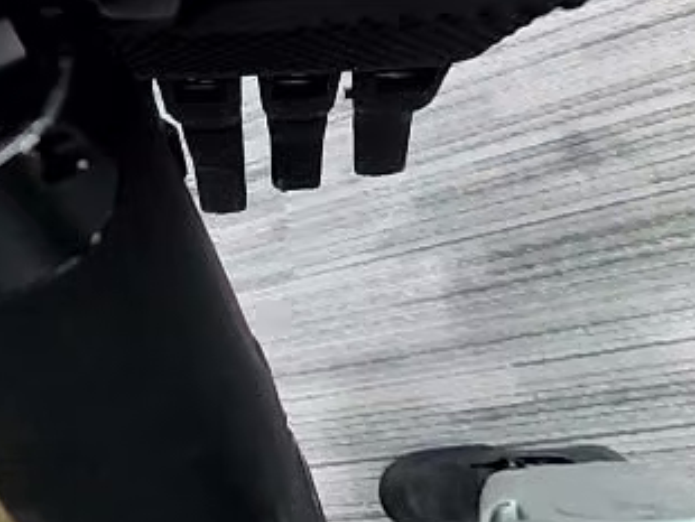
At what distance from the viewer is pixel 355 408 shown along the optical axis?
0.632m

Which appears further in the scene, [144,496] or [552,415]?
[552,415]

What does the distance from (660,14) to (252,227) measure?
15.95 inches

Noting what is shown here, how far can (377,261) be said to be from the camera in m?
0.656

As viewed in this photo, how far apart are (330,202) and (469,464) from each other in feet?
0.887

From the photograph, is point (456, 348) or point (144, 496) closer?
point (144, 496)

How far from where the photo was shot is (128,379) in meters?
0.063

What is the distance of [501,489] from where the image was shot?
343 millimetres

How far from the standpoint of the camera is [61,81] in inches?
2.04

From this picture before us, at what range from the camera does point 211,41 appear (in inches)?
2.68

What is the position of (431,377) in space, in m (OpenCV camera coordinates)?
(0.070, 0.102, 0.621)

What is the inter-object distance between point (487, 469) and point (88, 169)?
21.66 inches

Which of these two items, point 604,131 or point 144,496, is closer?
point 144,496

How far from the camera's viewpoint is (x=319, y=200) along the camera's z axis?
2.242 ft

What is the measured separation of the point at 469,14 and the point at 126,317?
0.146 ft

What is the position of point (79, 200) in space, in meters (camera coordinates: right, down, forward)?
(-0.023, -0.005, 0.054)

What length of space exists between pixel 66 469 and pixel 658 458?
1.897ft

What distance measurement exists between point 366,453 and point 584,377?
189 millimetres

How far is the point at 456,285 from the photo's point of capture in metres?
0.631

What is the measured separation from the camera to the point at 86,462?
6.5 cm

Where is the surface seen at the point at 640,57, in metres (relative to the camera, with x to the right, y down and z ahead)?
(0.243, -0.175, 0.635)
